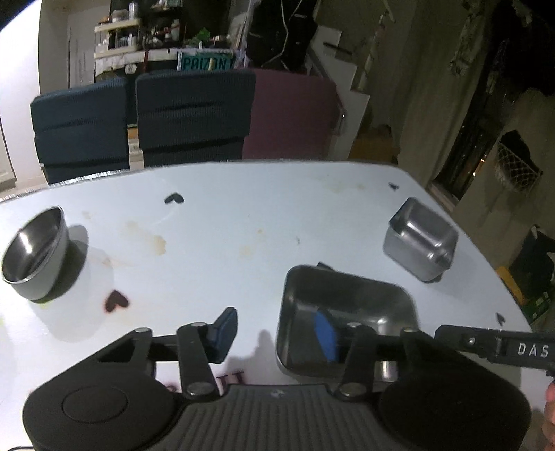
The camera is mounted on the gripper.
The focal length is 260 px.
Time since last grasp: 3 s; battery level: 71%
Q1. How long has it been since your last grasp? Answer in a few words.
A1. 3 seconds

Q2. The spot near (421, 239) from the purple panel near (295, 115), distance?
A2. The 3D distance between the spot near (421, 239) and the purple panel near (295, 115) comes to 1593 millimeters.

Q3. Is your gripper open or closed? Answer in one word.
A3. Open

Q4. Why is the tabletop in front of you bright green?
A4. The tabletop isn't green; it is white.

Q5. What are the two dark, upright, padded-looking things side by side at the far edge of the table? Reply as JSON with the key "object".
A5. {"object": "chair backs"}

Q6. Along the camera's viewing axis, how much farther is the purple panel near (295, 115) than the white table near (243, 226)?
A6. The distance from the camera to the purple panel near (295, 115) minus the distance to the white table near (243, 226) comes out to 1312 millimeters.

